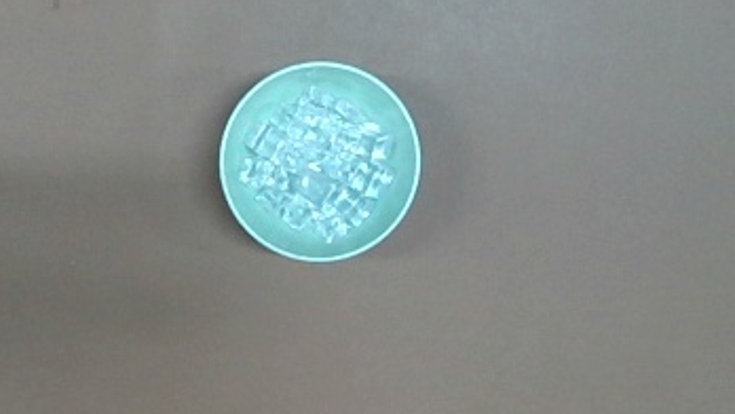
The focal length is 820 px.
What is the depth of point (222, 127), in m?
0.603
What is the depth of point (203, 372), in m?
0.635
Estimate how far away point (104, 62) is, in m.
0.596
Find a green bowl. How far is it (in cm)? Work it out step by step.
Position in the image: (284, 87)
Endpoints: (220, 161), (419, 161)
Size in pixels = 419 - 220 = 199 px
Physical size ~ 13.8 cm
Depth = focal length * physical size / size in pixels = 820 * 13.8 / 199 = 56.9 cm
